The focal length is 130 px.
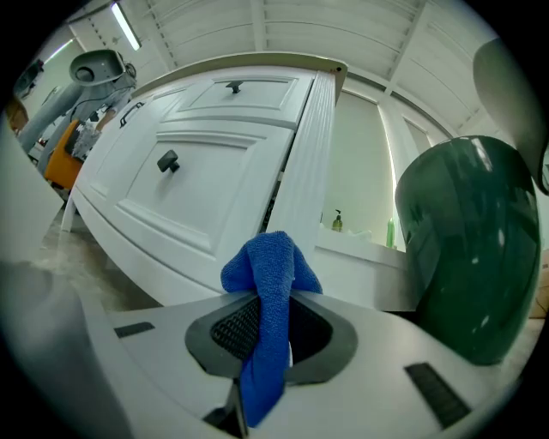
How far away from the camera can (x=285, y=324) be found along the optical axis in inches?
3.18

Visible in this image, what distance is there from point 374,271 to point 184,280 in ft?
2.483

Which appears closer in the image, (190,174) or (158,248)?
(158,248)

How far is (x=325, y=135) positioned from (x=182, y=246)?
0.229 metres

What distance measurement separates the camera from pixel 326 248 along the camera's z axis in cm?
56.8

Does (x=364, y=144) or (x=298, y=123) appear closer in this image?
(x=298, y=123)

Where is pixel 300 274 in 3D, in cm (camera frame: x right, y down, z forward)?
(2.2, 4.2, 10.3)

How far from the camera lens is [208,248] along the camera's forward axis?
0.407 ft

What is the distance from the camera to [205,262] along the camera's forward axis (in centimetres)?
12.0

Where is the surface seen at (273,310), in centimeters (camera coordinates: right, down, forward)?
(-0.1, 6.2, 8.2)

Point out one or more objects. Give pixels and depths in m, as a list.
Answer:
- cloth (272,291): 0.088 m

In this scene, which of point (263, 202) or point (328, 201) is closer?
point (263, 202)

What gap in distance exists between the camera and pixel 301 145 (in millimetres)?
148

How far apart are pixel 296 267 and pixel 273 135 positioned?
164 millimetres

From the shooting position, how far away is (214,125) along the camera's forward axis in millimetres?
164

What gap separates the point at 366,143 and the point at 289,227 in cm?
143.9

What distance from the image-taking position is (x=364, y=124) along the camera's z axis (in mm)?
1040

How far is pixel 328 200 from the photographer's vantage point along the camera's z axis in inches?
32.59
